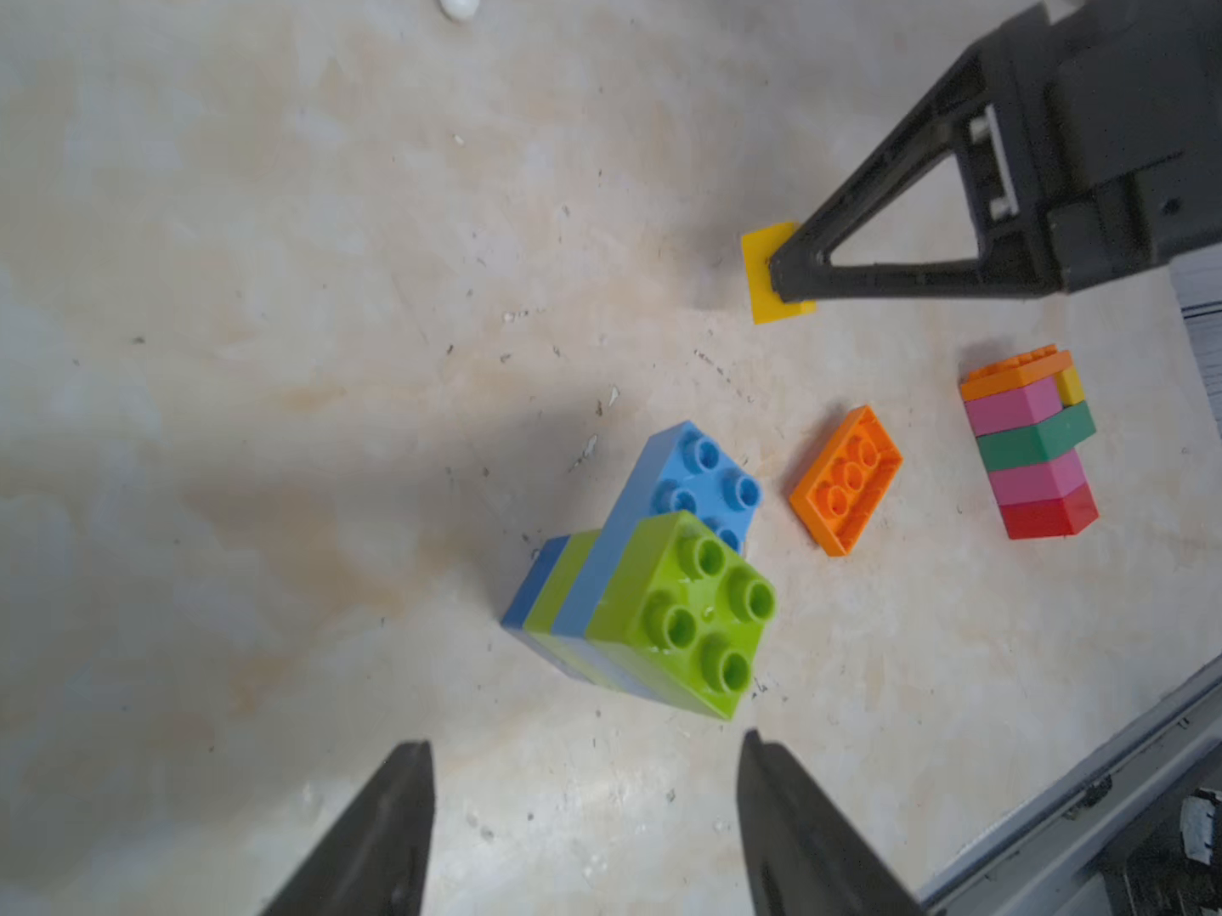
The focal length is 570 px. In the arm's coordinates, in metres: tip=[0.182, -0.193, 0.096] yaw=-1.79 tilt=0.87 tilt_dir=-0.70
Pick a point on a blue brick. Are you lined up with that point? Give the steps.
Blue brick: pixel (687, 478)
Spot straight below the gripper: (434, 696)
Error right in the picture ≈ 0.046 m
Error up in the picture ≈ 0.053 m
Picture right, in the arm's axes = (cos(yaw), sin(yaw)) = (cos(-1.79), sin(-1.79)) = (-0.217, -0.976)
Picture up, in the arm's axes = (-sin(yaw), cos(yaw)) = (0.976, -0.217)
Move = error right * picture right + error up * picture up = 0.046 * (-0.217, -0.976) + 0.053 * (0.976, -0.217) = (0.042, -0.056) m
New position = tip + move = (0.182, -0.193) + (0.042, -0.056) = (0.224, -0.249) m
Length of the move = sqrt(0.042^2 + (-0.056)^2) = 0.070 m
Lined up (within 0.02 m)? 0.070 >= 0.02, so no
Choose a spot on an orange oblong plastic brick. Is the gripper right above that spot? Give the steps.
Orange oblong plastic brick: pixel (845, 482)
Spot straight below the gripper: (434, 696)
Error right in the picture ≈ 0.169 m
Error up in the picture ≈ 0.072 m
Picture right, in the arm's axes = (cos(yaw), sin(yaw)) = (cos(-1.79), sin(-1.79)) = (-0.217, -0.976)
Picture up, in the arm's axes = (-sin(yaw), cos(yaw)) = (0.976, -0.217)
Move = error right * picture right + error up * picture up = 0.169 * (-0.217, -0.976) + 0.072 * (0.976, -0.217) = (0.034, -0.181) m
New position = tip + move = (0.182, -0.193) + (0.034, -0.181) = (0.216, -0.374) m
Length of the move = sqrt(0.034^2 + (-0.181)^2) = 0.184 m
Lined up (within 0.02 m)? 0.184 >= 0.02, so no
